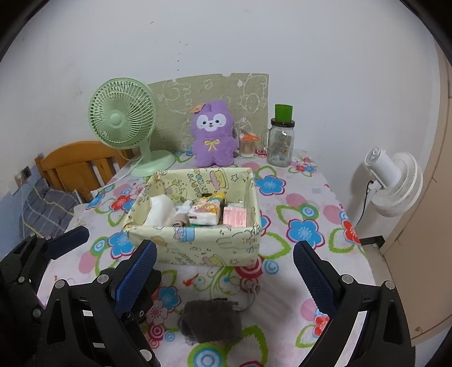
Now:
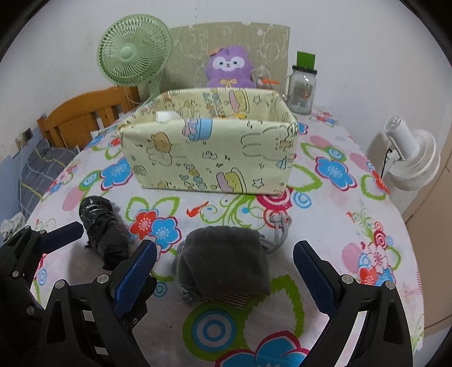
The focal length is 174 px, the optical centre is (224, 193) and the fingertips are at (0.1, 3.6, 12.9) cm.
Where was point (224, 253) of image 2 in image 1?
[210, 318]
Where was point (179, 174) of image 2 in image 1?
[174, 257]
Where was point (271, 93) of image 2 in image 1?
[246, 171]
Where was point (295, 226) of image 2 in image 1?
[264, 289]
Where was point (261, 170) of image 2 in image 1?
[234, 254]
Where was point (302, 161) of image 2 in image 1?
[275, 228]
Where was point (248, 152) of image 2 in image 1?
[223, 246]
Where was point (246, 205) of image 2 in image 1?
[226, 276]
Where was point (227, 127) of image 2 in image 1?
[205, 235]
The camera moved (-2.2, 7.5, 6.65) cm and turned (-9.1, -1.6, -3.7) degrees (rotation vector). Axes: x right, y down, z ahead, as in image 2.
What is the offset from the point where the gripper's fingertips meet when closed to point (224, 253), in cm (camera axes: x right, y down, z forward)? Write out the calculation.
In image 1: (210, 318)
Lens distortion: too large to triangulate
Estimated depth ≈ 12.7 cm
Right of the camera ≈ 0.0 cm
Down from the camera ≈ 4.6 cm
From the fingertips = (right, down, depth) − fingertips = (0.0, 4.6, 12.7) − (0.1, 3.6, 12.9) = (-0.1, 1.0, -0.2) cm
Between the fingers? yes
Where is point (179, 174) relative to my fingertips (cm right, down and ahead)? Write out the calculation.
In image 1: (174, 257)
Lens distortion: too large to triangulate
Estimated depth ≈ 19.7 cm
Right of the camera ≈ -5.3 cm
Down from the camera ≈ -2.2 cm
From the fingertips = (right, down, depth) − fingertips = (-5.3, -2.2, 19.7) − (0.1, 3.6, 12.9) = (-5.4, -5.8, 6.8) cm
Between the fingers? no
